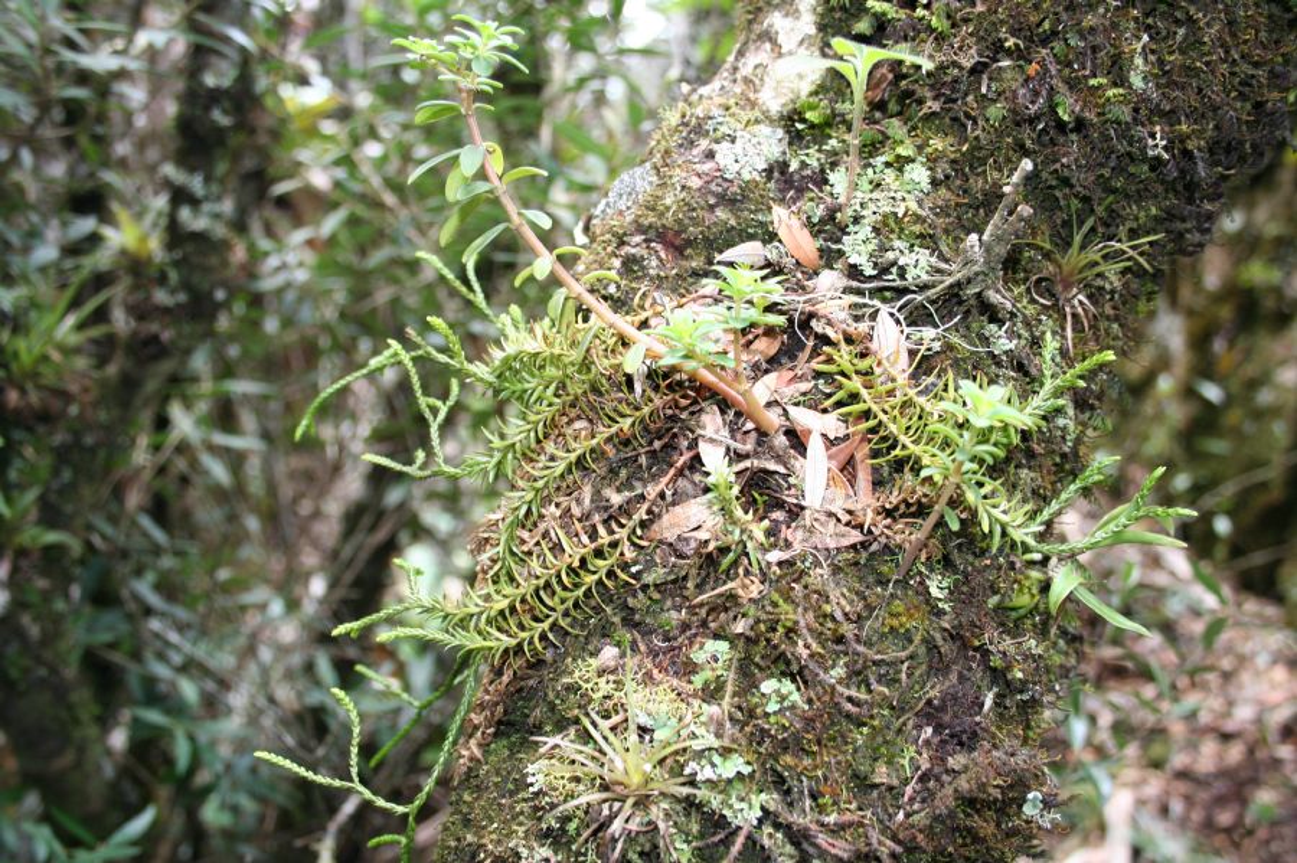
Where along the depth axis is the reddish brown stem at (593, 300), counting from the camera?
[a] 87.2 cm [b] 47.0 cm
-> [b]
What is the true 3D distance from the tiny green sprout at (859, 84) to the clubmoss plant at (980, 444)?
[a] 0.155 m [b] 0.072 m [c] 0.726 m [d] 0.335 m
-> [a]
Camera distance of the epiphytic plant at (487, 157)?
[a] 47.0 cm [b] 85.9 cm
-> [a]
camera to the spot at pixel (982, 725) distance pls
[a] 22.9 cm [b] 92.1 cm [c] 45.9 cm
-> [c]
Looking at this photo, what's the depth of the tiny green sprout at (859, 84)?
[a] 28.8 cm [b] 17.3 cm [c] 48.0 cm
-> [c]
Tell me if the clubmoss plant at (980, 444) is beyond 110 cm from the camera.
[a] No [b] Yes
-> [a]
